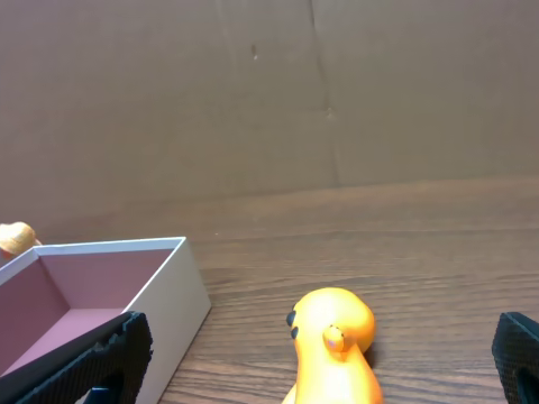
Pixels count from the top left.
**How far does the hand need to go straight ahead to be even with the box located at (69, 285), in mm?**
257

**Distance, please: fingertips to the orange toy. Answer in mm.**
190

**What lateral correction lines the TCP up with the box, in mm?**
281 to the left

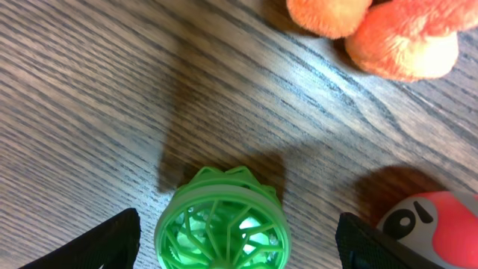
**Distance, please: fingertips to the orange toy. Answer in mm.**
80

